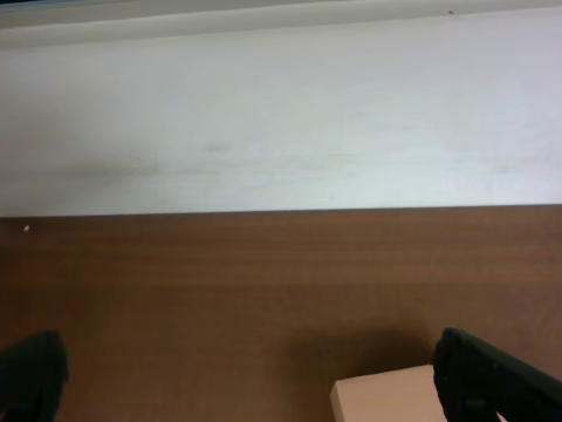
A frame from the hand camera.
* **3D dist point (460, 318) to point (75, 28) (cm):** 66
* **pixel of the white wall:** (253, 117)
